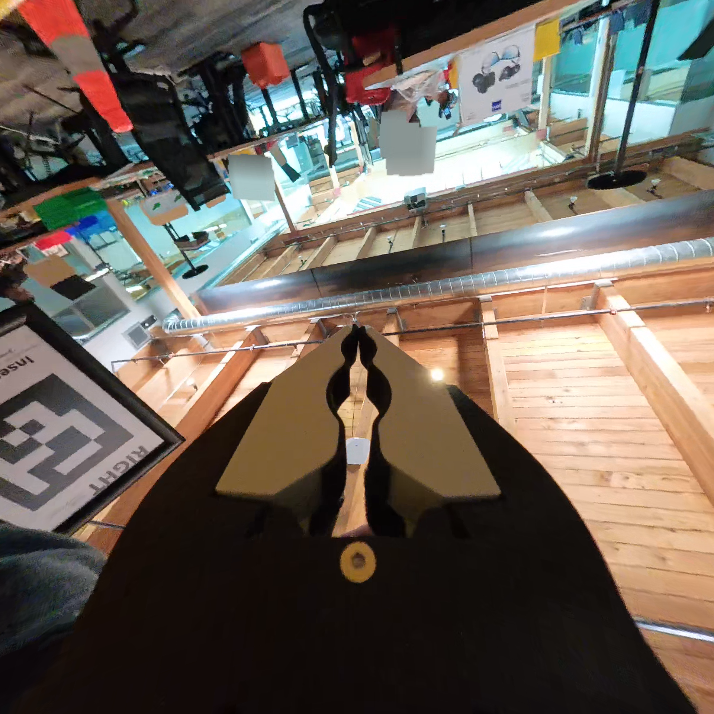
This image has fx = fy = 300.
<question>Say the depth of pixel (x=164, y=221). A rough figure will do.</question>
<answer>8 ft</answer>
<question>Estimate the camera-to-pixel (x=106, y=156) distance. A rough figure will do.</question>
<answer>6 ft</answer>
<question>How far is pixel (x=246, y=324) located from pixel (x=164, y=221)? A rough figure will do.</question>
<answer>7 ft</answer>
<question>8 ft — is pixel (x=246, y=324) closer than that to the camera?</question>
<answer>No</answer>
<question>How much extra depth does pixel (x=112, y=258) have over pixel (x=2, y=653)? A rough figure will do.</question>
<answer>14 ft</answer>
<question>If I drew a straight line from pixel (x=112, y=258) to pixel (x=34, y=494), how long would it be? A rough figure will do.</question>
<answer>18 ft</answer>
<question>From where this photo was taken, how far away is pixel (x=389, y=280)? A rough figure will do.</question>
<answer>14 ft</answer>
